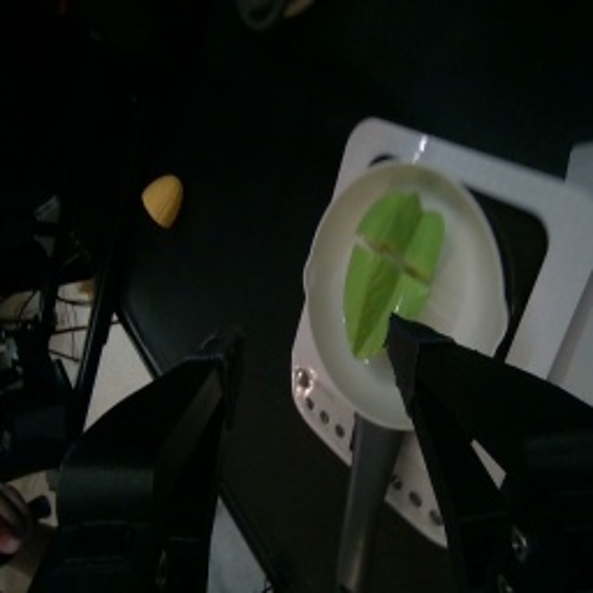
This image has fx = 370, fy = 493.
Q1. What's the difference between how far the white bowl located at x=452, y=313 is and how far the scale located at x=559, y=255 is from the camera?
A1. around 1.2 inches

Q2. What's the distance between the white bowl located at x=452, y=313 and the grey knife handle located at x=364, y=499?
A2. around 4.1 inches

Q3. camera to the spot at pixel x=293, y=450 distance pls
A3. around 13.4 inches

Q4. In this picture, how far from the camera is the green leaf located at x=392, y=260?
A4. around 8.3 inches

